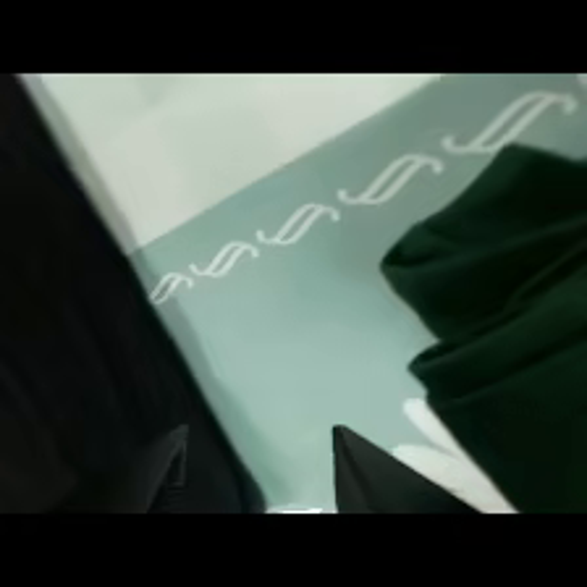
**depth of pixel (82, 378)**
Estimated at 31.0 centimetres.

**Which is nearer to the camera, would you say: pixel (85, 300) or pixel (399, 113)?**
Pixel (399, 113) is in front.

**Who's closer to the camera, pixel (77, 386) or pixel (27, 163)?**
Pixel (27, 163) is closer to the camera.

**Camera distance of pixel (549, 161)?**
Close to 15.7 centimetres.

**How far is pixel (187, 423) from where the picture was taken?**
Somewhere near 28.3 centimetres.

